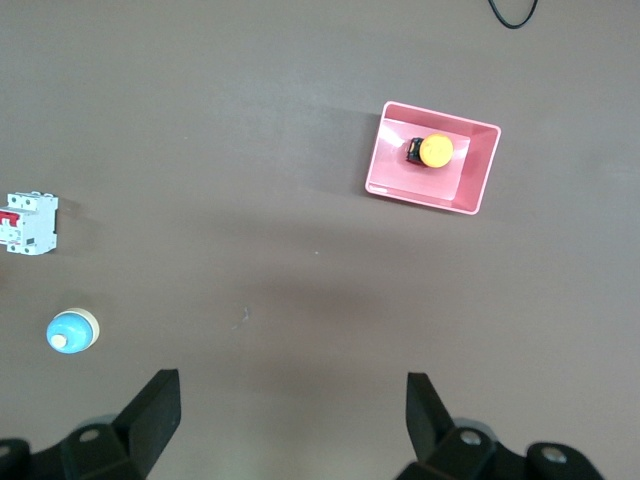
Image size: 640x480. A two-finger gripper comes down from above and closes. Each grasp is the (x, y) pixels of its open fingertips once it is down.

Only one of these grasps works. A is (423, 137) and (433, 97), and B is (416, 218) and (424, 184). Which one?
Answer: B

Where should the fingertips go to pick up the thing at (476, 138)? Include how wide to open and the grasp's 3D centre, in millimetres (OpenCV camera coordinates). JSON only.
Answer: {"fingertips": [[456, 182], [490, 191]], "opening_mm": 47, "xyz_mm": [195, -71, 500]}

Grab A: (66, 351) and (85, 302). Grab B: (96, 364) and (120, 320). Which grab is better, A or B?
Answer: A

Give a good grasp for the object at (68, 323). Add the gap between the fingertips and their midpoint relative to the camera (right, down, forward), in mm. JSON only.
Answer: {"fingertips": [[58, 306], [95, 349]], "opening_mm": 82, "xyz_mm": [-361, 127, 564]}

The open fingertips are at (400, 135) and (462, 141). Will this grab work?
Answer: Yes

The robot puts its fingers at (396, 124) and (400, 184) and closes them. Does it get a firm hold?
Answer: No

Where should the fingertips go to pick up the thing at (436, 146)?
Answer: [[429, 126], [431, 174]]

